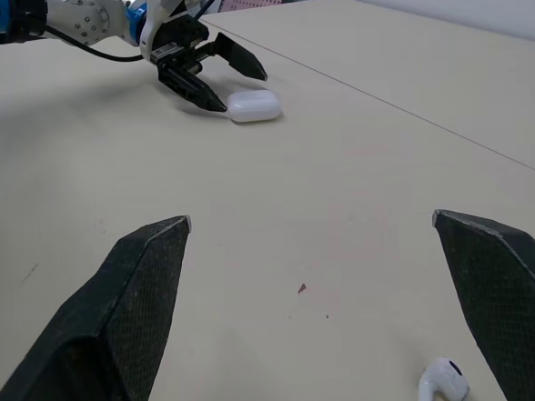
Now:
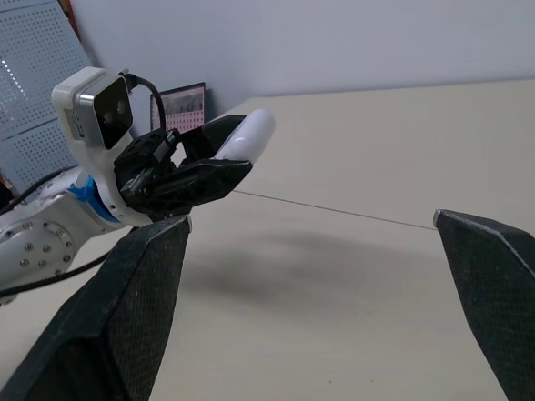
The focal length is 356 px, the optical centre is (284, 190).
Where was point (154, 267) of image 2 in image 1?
on the gripper
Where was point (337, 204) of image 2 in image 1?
[388, 94]
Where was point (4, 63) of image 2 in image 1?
out of view
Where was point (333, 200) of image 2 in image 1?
[386, 90]
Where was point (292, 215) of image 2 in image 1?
[339, 89]
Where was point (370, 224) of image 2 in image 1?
[417, 117]
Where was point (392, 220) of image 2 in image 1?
[440, 121]
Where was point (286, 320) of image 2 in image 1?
[303, 158]
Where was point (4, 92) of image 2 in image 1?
out of view
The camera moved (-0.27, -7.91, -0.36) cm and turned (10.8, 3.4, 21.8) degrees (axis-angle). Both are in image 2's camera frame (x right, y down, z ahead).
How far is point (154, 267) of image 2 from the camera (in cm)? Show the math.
Same point in image 1: it moves with the camera, so can't triangulate
Depth ≈ 7.5 cm
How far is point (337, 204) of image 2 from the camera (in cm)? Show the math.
Same point in image 1: (388, 94)
Lens distortion: small
Without the rotation = (388, 94) rotated by (-10.8, -3.4, -21.8) degrees = (334, 137)
Parallax in y = 137 − 204 = -67 px
Pixels from centre = 137 − 190 = -53 px
Depth = (focal length × move down − pixels from centre × move ahead) ÷ parallax = (356 × (-7.91) − (-53) × (-0.36)) ÷ (-67) = (-2815.96 − 19.08) ÷ (-67) = -2835.04 ÷ (-67) = 42.3 cm
